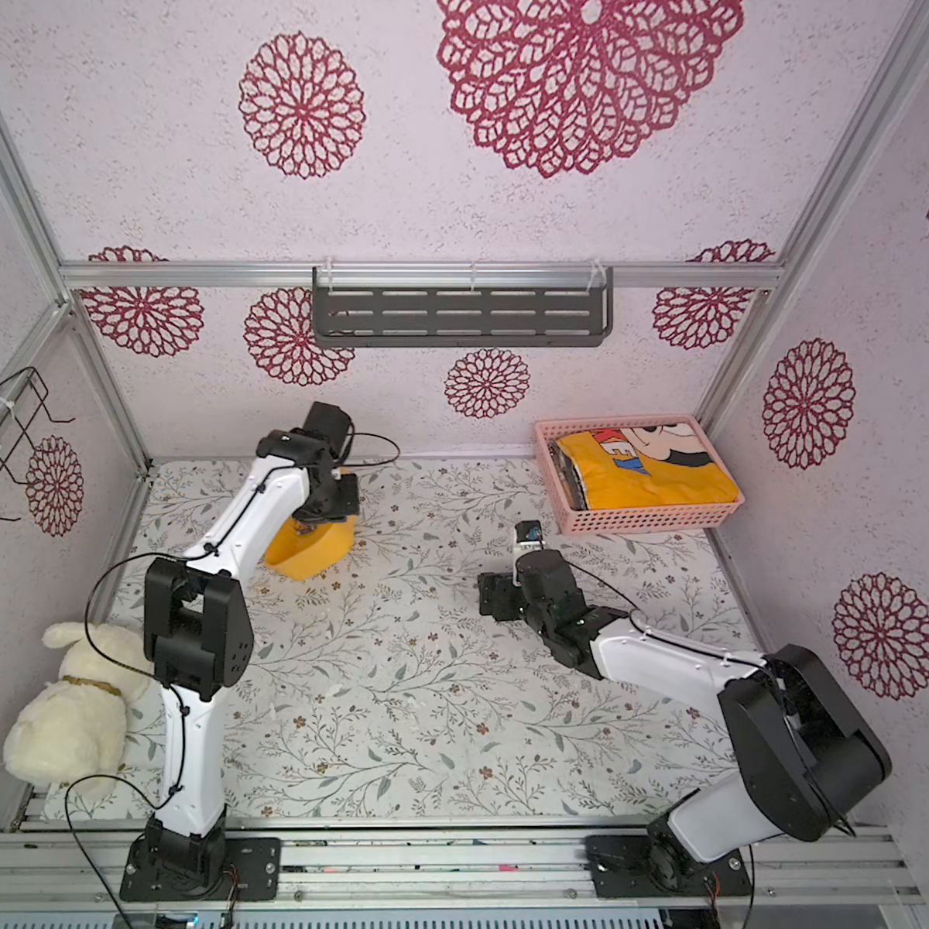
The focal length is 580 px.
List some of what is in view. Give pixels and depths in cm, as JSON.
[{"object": "yellow cartoon folded shirt", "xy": [639, 467], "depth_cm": 112.0}, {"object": "pink plastic basket", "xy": [571, 520], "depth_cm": 107.0}]
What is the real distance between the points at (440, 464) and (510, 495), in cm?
16.4
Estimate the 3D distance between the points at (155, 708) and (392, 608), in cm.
41.3
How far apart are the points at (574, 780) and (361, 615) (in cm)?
41.4
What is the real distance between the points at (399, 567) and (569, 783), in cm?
44.6
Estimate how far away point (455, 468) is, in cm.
123.3
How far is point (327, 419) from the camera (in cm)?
76.9
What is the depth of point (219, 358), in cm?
109.4
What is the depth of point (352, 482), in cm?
86.8
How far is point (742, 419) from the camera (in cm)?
111.2
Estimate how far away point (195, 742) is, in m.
0.601
